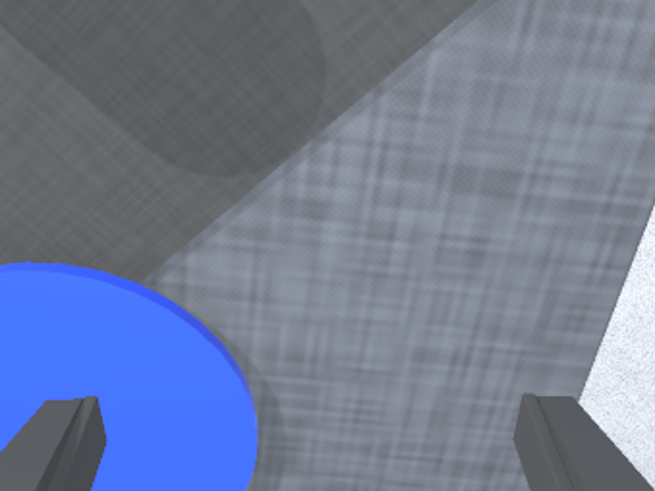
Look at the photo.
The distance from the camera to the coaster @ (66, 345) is 167 millimetres.
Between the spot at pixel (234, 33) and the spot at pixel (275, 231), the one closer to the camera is the spot at pixel (234, 33).
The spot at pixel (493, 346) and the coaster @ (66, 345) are 107 millimetres apart.
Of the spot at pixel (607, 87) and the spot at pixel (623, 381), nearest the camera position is the spot at pixel (607, 87).
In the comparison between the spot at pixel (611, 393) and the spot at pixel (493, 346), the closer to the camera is the spot at pixel (493, 346).
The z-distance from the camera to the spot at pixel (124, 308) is 163 millimetres.
